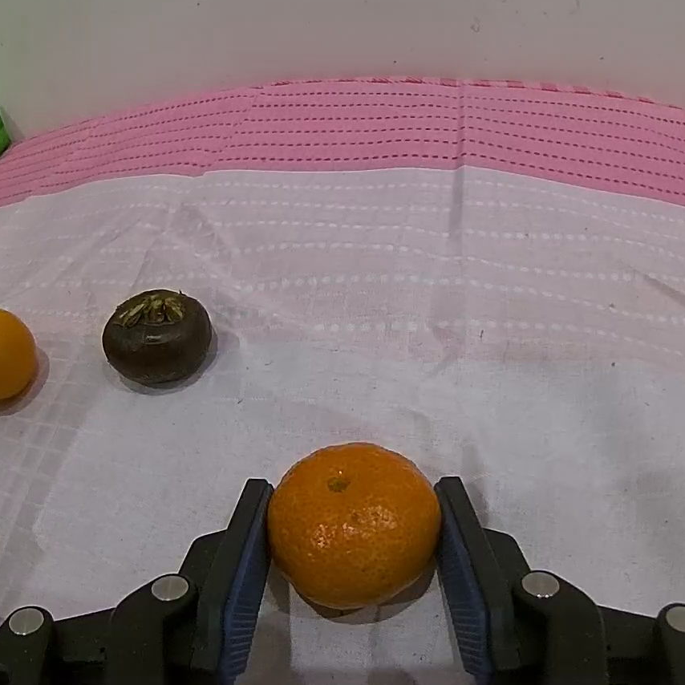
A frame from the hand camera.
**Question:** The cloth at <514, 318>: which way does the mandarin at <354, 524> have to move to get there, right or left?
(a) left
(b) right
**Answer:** (b)

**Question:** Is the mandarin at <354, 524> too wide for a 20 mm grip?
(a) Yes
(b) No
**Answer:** (a)

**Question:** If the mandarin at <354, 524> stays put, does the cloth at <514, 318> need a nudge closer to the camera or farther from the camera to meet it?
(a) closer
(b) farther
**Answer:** (a)

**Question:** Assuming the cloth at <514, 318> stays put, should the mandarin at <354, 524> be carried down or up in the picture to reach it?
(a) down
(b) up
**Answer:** (b)

